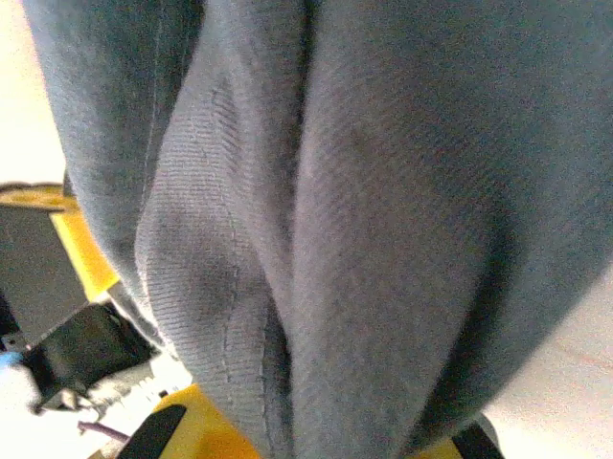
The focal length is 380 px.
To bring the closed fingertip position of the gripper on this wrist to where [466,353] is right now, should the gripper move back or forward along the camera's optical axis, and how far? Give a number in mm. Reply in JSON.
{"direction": "back", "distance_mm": 24}

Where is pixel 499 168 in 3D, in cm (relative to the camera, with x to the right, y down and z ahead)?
(3.9, -1.2, 7.4)

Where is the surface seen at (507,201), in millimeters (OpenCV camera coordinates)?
(40, -6, 74)

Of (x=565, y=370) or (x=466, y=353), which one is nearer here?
(x=466, y=353)

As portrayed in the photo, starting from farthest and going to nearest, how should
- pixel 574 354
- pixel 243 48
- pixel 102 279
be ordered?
pixel 102 279, pixel 574 354, pixel 243 48

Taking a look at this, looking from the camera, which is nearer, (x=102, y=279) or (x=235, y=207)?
(x=235, y=207)

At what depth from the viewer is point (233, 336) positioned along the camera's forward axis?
0.066 meters

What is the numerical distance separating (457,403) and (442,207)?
0.035m

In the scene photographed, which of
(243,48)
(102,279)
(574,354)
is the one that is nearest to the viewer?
(243,48)

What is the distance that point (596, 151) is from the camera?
7.6 cm

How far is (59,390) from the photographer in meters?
0.300

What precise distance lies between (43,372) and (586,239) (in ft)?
1.230

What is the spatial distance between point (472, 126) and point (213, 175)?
52 mm

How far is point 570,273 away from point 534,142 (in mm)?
28

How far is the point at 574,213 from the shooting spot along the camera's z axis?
0.077m

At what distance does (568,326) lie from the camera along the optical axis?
11.6 cm

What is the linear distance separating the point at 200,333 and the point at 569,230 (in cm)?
7.6

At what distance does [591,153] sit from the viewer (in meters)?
0.077

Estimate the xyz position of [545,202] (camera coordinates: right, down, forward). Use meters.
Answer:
(0.049, -0.006, 0.076)

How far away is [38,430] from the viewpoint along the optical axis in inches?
12.22

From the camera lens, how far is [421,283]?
66 millimetres

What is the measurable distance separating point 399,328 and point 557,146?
0.051 m

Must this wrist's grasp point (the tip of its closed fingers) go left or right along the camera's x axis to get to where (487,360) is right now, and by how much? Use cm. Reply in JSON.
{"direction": "right", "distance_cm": 3.3}

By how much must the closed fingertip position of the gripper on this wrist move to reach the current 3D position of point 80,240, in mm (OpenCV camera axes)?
(-82, -30, 40)

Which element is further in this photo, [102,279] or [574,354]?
[102,279]

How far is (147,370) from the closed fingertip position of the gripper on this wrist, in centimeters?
31.5

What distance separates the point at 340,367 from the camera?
0.060 metres
